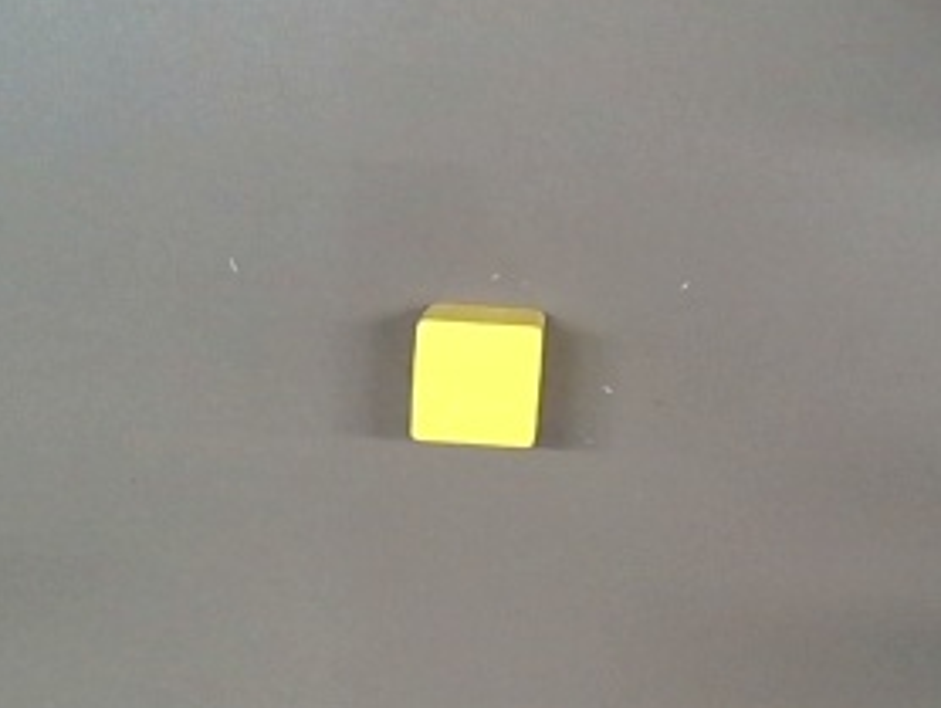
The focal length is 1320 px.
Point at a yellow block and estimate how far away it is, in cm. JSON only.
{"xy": [475, 367], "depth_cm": 51.8}
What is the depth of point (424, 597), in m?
0.590
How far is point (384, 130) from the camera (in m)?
0.546
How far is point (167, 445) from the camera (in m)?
0.575
